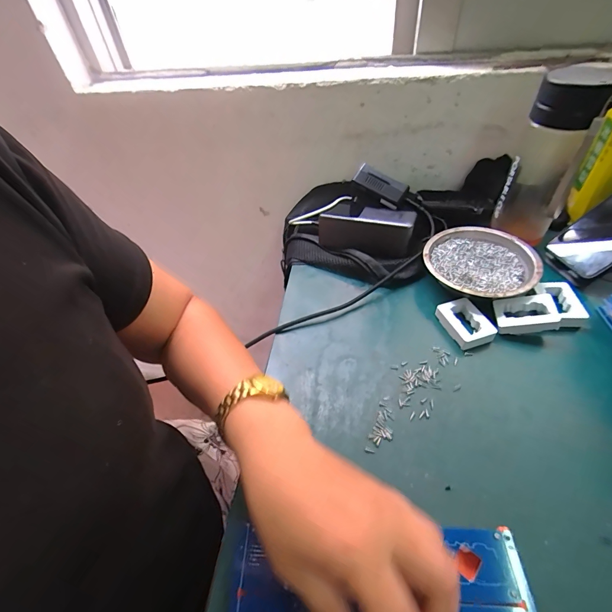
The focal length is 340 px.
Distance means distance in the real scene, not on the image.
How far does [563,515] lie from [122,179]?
76.9 centimetres

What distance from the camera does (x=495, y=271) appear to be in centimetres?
42.4

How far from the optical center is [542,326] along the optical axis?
13.89 inches

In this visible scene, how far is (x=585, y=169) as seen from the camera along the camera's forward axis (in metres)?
0.457

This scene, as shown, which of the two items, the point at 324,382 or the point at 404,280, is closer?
the point at 324,382

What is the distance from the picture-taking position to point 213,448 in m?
0.432

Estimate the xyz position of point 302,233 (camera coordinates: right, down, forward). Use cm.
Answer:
(-0.6, -11.7, 54.3)

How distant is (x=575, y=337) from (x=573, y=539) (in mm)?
211

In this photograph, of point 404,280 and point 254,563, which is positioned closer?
point 254,563

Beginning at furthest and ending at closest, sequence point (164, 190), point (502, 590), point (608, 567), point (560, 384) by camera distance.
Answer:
point (164, 190)
point (560, 384)
point (608, 567)
point (502, 590)

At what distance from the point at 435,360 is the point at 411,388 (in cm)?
4.6

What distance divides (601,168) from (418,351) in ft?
1.153

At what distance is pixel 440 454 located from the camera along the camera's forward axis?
0.957 feet

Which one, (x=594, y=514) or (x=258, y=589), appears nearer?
(x=258, y=589)

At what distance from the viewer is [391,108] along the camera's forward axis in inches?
19.27

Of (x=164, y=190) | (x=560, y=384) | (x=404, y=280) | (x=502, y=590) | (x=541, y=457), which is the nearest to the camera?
(x=502, y=590)

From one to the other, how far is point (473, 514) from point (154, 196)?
0.692 metres

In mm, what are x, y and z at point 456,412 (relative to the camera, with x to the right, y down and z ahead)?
(140, 99, 316)

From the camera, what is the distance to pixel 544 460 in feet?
0.924

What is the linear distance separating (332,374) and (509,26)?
51.9 centimetres

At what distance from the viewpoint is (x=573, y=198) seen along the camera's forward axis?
18.91 inches

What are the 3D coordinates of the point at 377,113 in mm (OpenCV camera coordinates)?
(107, -287, 502)

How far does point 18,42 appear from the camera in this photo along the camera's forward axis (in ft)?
1.614
